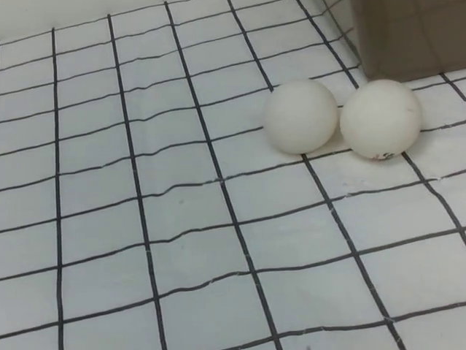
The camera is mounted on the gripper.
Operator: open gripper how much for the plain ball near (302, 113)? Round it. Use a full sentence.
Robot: A grasp on the plain ball near (302, 113) requires a jaw opening of about 4 centimeters.
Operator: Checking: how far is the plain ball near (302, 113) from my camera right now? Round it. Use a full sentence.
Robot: In camera coordinates, the plain ball near (302, 113) has a depth of 35 centimeters.
